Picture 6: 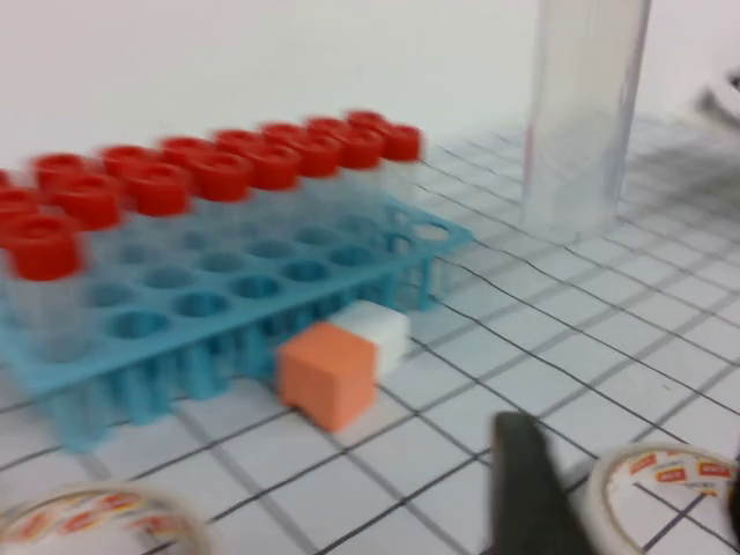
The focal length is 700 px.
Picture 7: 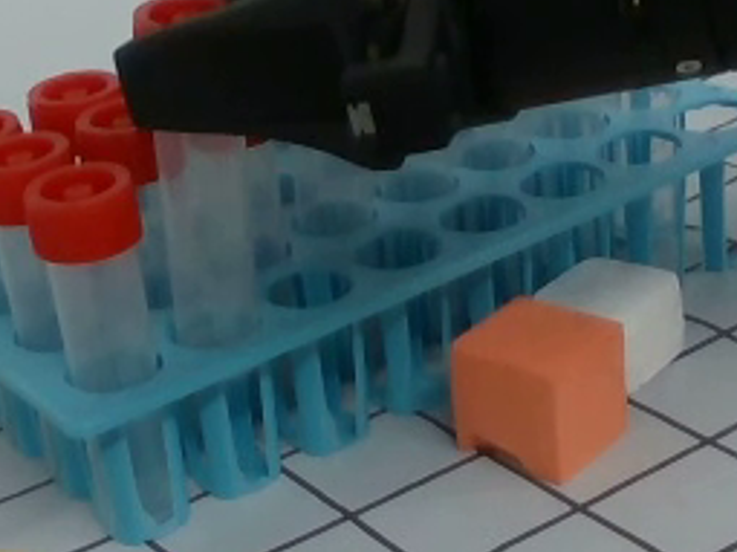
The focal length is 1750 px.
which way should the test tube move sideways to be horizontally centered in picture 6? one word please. Right
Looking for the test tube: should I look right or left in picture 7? Left
